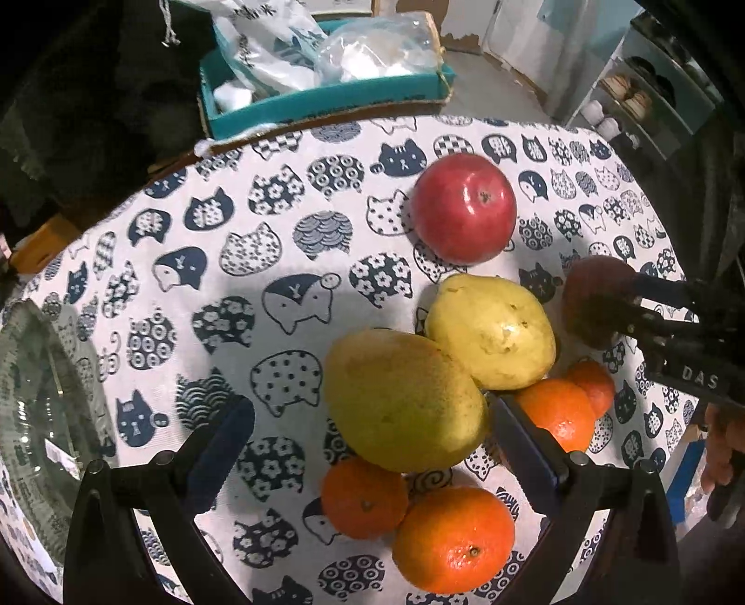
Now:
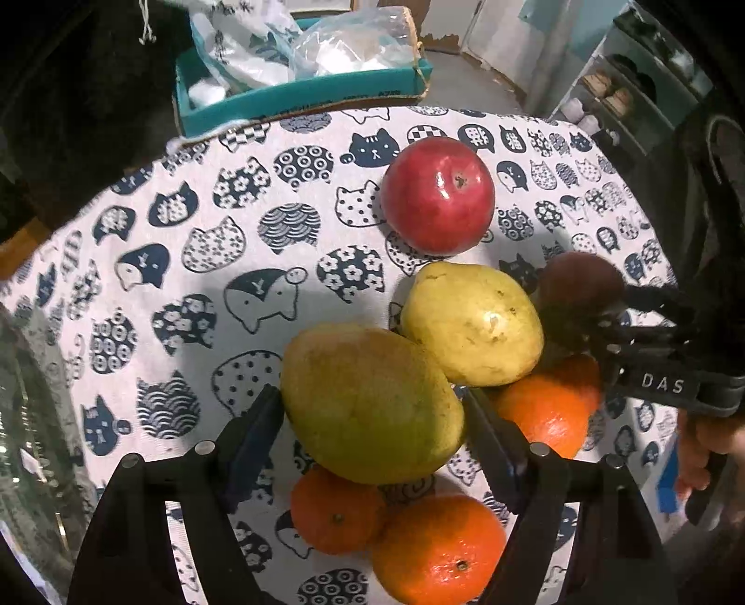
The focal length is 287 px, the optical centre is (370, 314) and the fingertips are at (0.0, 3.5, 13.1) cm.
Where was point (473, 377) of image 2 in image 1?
[487, 382]
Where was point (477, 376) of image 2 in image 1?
[490, 381]
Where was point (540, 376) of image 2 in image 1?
[555, 381]
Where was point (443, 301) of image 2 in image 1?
[461, 313]
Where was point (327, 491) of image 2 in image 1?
[355, 480]
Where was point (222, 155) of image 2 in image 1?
[256, 162]
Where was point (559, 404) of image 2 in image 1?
[572, 407]
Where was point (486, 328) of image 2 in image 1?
[499, 339]
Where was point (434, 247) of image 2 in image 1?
[459, 257]
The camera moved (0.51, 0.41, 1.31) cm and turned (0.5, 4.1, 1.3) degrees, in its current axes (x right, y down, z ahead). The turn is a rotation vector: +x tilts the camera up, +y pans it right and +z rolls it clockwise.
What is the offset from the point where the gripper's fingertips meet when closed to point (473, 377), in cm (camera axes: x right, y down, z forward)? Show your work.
Same point in image 1: (487, 382)
Lens distortion: small
With the camera's turn undone = (487, 382) rotated by (-0.5, -4.1, -1.3) degrees = (465, 380)
Disparity in x = 465 - 473 = -8 px, too small to triangulate
Depth by eye ~ 12.7 cm
Right of the camera ~ 4.9 cm
Down from the camera ~ 3.0 cm
From the fingertips = (right, down, depth) - fingertips = (4.9, 3.0, 12.7) - (0.0, 3.5, 13.1) = (4.9, -0.5, -0.4) cm
Would the fingertips close on that exact spot? maybe
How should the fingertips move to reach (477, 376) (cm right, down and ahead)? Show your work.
Same point in image 1: (490, 381)
Lens distortion: small
With the camera's turn undone = (490, 381) rotated by (-0.5, -4.1, -1.3) degrees = (468, 379)
Disparity in x = 468 - 477 = -9 px, too small to triangulate
Depth by eye ~ 12.6 cm
Right of the camera ~ 5.0 cm
Down from the camera ~ 2.9 cm
From the fingertips = (right, down, depth) - fingertips = (5.0, 2.9, 12.6) - (0.0, 3.5, 13.1) = (5.0, -0.6, -0.5) cm
Would the fingertips close on that exact spot? no
